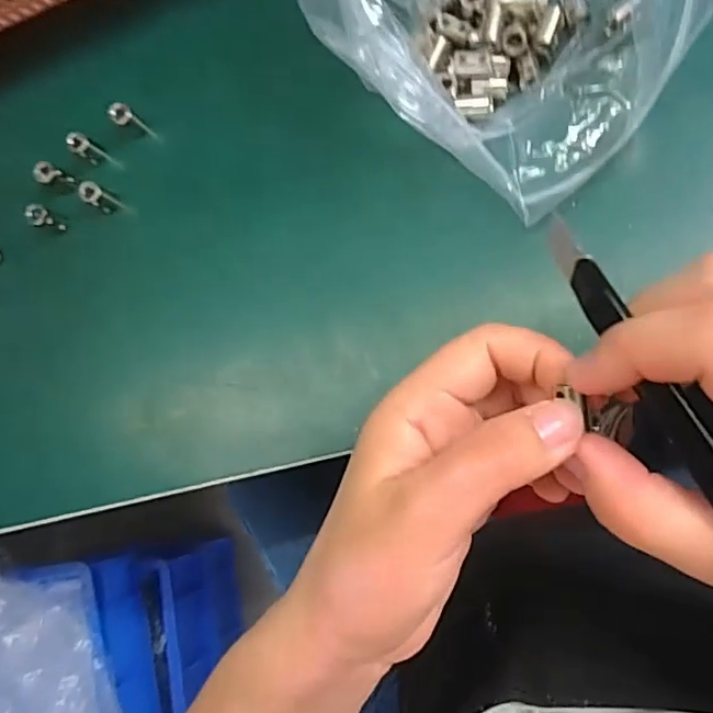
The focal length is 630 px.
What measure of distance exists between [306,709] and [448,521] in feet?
0.280

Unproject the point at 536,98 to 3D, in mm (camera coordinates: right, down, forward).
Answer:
(77, -107, 262)

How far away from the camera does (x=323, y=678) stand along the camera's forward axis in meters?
0.185

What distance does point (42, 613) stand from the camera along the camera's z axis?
2.414ft

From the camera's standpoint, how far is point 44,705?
733 millimetres

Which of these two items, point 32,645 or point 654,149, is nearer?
point 654,149

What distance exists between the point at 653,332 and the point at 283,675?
14.3cm

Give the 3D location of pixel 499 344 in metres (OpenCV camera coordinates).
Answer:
(0.045, -0.003, 0.191)

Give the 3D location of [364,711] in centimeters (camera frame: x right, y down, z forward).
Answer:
(0.8, 25.6, 44.1)

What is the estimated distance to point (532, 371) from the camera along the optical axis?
7.42 inches

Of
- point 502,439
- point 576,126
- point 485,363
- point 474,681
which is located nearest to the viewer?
point 502,439

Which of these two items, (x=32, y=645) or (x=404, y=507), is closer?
(x=404, y=507)

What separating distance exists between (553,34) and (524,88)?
2.2cm

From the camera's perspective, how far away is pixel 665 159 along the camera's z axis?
554mm

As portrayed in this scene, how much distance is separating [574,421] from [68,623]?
740 mm

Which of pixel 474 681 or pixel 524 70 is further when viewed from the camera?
pixel 474 681

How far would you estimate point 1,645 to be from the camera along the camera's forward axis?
0.722 meters

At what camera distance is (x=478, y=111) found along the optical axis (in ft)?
0.870

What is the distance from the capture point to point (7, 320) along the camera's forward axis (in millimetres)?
327

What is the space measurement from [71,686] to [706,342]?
822 millimetres

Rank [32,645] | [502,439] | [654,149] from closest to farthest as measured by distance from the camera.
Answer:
1. [502,439]
2. [654,149]
3. [32,645]

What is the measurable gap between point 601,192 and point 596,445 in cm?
48.6

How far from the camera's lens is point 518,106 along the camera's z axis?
10.42 inches
